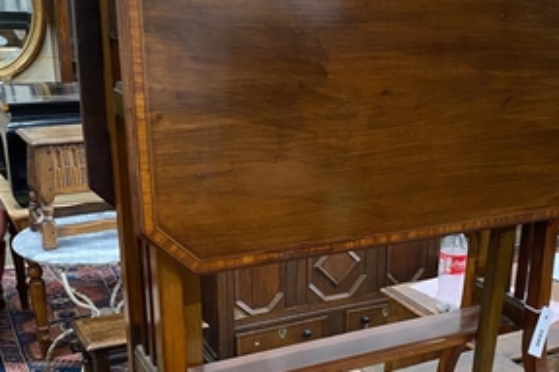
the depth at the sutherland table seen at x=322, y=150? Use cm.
around 129.5 cm
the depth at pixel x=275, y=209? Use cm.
around 129.7 cm
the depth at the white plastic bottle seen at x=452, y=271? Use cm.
around 240.5 cm
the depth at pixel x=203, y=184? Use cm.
around 125.4 cm
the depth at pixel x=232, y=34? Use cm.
around 121.9 cm
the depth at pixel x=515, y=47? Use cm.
around 136.8 cm
